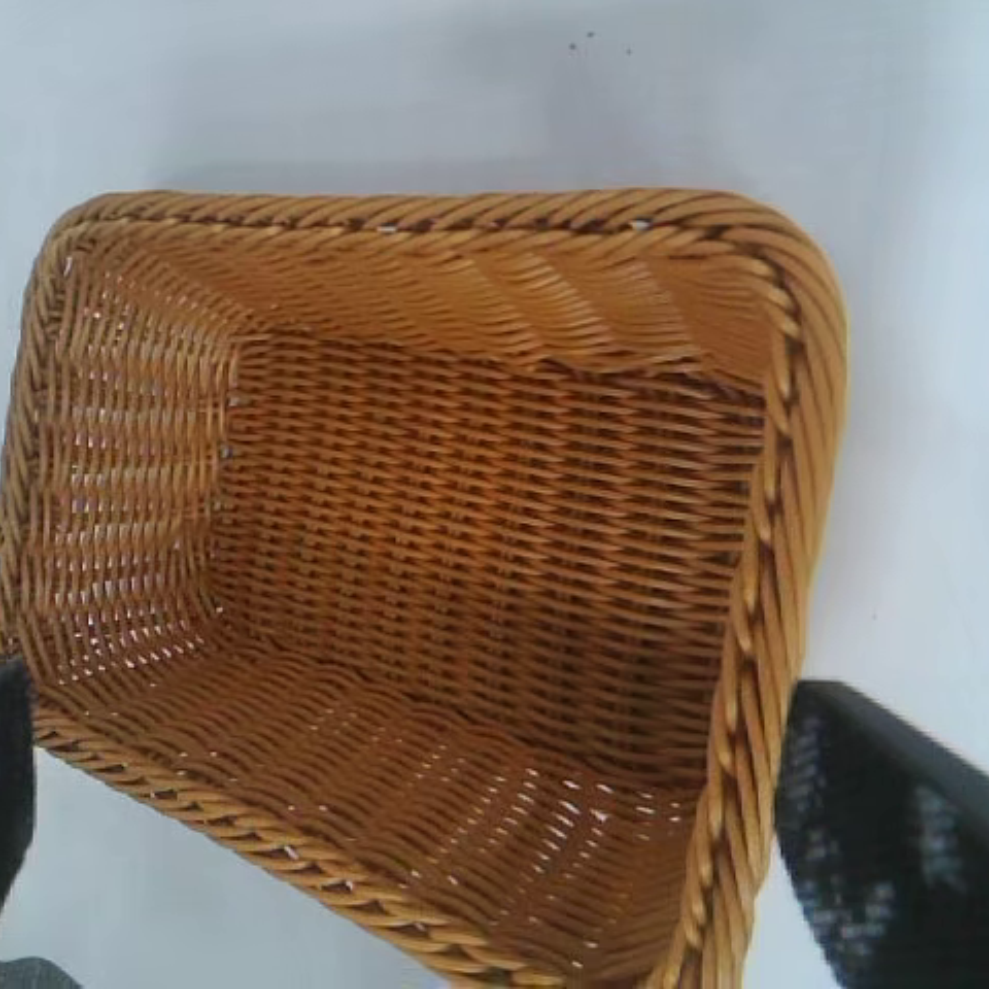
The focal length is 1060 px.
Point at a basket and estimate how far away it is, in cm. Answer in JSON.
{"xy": [423, 213], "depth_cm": 27.3}
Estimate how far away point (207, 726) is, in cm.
34.8
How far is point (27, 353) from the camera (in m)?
0.361
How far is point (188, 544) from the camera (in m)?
0.408
